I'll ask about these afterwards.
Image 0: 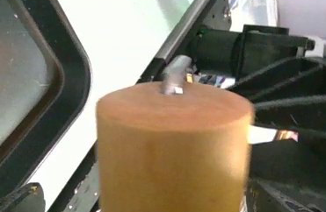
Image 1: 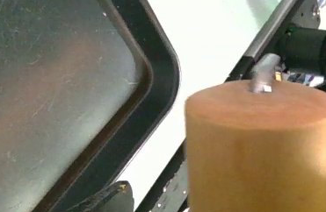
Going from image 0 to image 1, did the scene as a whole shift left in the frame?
No
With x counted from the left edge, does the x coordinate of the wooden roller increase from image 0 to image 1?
Yes
